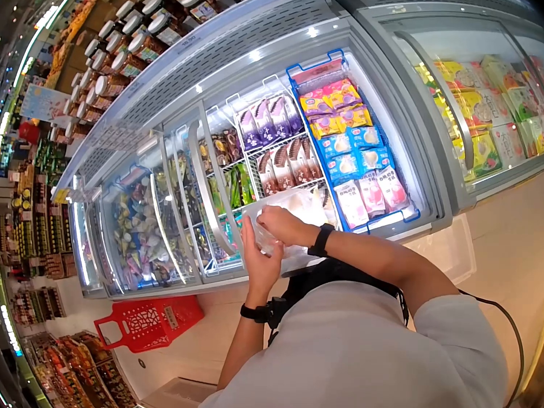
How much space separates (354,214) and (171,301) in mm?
1557

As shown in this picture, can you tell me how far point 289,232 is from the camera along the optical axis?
1.535 ft

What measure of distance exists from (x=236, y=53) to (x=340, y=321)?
919 millimetres

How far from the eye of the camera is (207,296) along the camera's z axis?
1769 mm

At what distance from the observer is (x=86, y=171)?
46.48 inches

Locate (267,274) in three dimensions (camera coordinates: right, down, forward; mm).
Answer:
(-8, 139, 429)

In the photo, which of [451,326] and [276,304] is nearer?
[451,326]

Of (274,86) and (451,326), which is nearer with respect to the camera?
(451,326)

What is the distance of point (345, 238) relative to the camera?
0.43m

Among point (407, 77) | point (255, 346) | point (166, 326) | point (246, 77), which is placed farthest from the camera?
point (166, 326)

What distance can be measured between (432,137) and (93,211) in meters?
1.85

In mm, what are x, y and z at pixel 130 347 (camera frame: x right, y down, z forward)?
(-1213, 1215, 1350)

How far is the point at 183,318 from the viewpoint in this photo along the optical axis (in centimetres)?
155.6

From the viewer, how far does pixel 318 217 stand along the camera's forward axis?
0.81 metres

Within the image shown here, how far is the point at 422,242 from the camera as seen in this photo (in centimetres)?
112.9

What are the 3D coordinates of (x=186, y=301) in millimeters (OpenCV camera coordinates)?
(-722, 819, 1666)

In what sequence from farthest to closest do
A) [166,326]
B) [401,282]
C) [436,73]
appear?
[166,326]
[436,73]
[401,282]

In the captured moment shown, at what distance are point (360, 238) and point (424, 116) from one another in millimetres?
452

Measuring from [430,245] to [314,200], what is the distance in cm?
89.9

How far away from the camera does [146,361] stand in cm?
226.4

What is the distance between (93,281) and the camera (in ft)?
5.07

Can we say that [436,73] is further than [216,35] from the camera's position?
No

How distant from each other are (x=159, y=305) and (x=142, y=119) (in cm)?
134.4
